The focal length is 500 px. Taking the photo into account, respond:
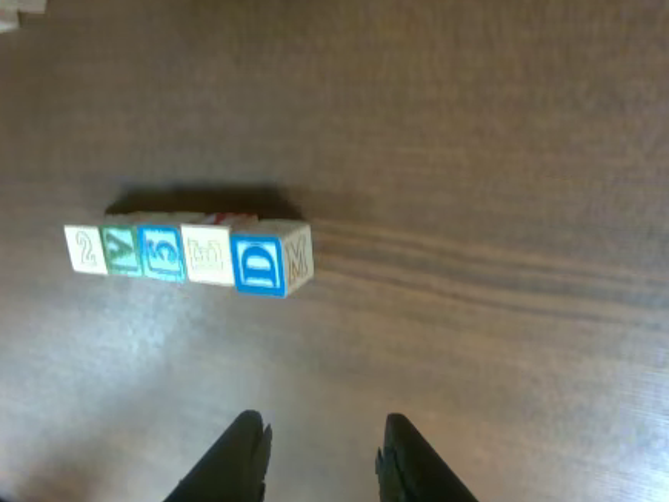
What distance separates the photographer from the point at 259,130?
0.26m

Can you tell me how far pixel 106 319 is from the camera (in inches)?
13.83

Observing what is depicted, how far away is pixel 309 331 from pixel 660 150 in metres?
0.18

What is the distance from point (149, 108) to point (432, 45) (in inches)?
6.43

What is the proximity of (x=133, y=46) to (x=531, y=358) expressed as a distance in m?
0.27

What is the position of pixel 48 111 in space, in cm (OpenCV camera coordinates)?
(-18.6, -9.0, 31.8)

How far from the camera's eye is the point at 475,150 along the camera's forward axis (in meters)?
0.22

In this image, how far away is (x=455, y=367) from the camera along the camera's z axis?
0.814 feet

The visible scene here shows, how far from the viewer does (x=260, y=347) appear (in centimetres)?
29.8

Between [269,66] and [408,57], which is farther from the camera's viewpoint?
[269,66]

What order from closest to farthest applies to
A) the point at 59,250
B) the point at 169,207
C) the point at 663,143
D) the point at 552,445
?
the point at 663,143 < the point at 552,445 < the point at 169,207 < the point at 59,250

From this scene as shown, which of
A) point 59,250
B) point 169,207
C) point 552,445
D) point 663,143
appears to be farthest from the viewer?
point 59,250

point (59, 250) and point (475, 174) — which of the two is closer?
point (475, 174)

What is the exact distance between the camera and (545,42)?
0.20m

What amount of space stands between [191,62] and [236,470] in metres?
0.24

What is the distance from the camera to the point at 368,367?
10.64 inches

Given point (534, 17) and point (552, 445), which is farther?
point (552, 445)

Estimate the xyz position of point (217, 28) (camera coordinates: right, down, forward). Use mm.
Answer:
(-59, -112, 251)

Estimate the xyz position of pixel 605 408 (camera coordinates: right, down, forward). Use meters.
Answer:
(0.121, 0.070, 0.224)

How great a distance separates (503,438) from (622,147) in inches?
5.75

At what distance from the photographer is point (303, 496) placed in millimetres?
320

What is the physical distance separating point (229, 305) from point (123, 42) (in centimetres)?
16.2

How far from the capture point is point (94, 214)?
1.069 ft
